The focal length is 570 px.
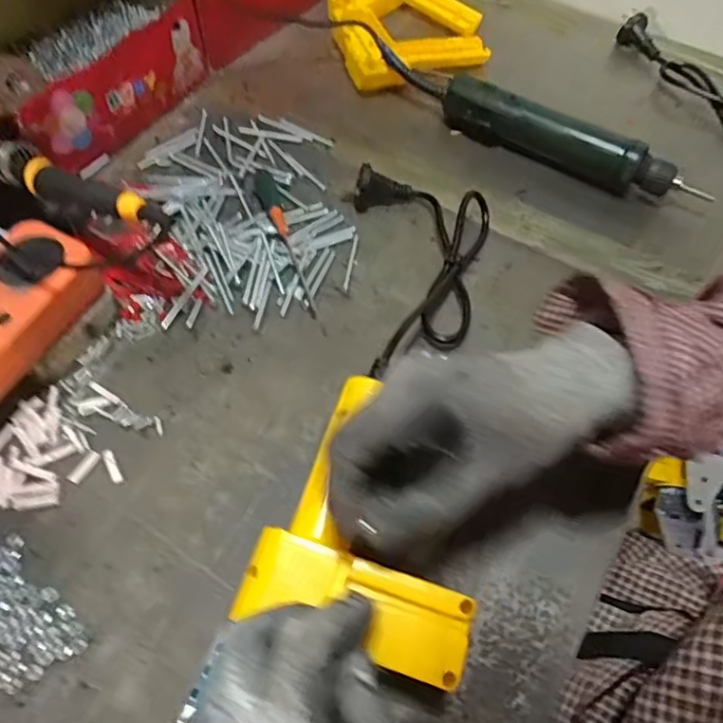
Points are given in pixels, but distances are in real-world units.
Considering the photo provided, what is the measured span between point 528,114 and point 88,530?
18.83 inches

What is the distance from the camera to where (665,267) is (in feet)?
1.505

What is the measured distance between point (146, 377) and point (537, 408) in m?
0.268

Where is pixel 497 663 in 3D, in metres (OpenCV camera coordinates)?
(0.074, 0.165, 0.311)

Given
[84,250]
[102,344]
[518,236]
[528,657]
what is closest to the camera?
[528,657]

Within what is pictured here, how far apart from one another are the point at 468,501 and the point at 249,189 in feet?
1.133

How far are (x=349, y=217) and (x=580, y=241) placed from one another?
191mm

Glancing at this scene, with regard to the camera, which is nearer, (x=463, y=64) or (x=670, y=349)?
(x=670, y=349)

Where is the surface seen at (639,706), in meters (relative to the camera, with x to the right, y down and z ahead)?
(0.145, 0.180, 0.298)

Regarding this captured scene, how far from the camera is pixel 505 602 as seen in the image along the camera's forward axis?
0.327 meters

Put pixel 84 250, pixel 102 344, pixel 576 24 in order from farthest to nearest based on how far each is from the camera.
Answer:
1. pixel 576 24
2. pixel 102 344
3. pixel 84 250

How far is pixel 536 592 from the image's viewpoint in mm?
329

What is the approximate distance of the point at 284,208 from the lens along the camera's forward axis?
18.91 inches

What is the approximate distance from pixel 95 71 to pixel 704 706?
1.875 feet

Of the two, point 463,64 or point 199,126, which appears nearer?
point 199,126

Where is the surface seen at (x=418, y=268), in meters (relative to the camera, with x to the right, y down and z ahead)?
(0.045, -0.073, 0.450)

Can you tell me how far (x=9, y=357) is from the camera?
336 millimetres

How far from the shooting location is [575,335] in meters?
0.288

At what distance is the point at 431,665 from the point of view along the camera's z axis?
0.267 m

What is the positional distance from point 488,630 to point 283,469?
153 millimetres

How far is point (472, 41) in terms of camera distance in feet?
1.935

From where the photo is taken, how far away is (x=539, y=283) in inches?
17.70

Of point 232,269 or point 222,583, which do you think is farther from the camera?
point 232,269
